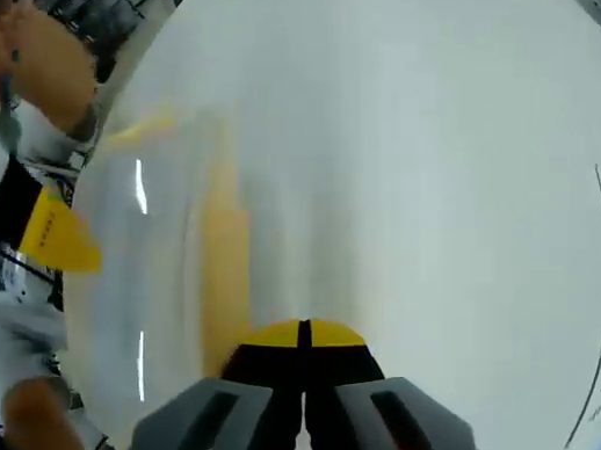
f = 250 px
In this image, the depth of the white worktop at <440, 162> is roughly 13.9 centimetres.
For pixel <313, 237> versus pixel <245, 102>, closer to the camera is pixel <313, 237>.
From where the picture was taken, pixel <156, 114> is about 22.6 centimetres away.
